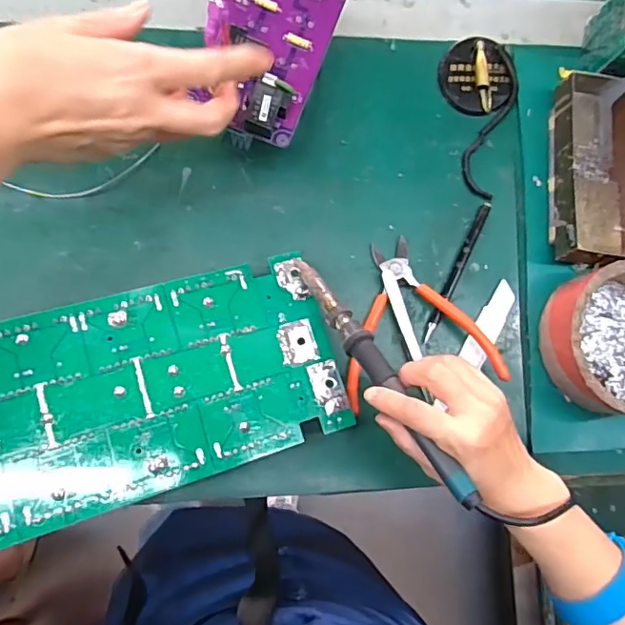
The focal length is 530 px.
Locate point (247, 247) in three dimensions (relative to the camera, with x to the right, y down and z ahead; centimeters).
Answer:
(-5.5, -5.5, 45.2)

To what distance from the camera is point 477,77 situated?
18.40 inches

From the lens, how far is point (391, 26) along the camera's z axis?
48.4 centimetres

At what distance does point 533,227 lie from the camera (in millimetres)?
469

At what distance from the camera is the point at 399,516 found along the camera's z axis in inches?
46.59

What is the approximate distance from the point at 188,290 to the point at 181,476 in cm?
13.1

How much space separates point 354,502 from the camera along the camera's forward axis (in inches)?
48.64

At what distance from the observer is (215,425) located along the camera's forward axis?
0.374 meters

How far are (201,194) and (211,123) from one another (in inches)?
5.72

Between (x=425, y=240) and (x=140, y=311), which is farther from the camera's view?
(x=425, y=240)

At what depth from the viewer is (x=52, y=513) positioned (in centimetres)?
33.9

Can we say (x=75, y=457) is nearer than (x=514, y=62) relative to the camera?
Yes

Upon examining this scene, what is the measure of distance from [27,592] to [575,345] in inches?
44.66

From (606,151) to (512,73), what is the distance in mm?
109

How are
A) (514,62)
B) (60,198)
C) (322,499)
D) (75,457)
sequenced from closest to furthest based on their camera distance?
(75,457) → (60,198) → (514,62) → (322,499)

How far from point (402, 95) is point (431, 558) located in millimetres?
1007

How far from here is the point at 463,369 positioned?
1.104ft

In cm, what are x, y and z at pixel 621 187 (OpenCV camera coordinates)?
(26.4, -10.7, 44.8)

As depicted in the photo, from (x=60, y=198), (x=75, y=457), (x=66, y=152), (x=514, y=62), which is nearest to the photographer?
(x=66, y=152)

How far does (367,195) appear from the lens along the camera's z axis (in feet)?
1.519

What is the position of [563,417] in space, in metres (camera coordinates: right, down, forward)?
(0.215, 0.090, 0.452)

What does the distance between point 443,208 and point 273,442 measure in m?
0.249

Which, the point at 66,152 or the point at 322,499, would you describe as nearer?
the point at 66,152
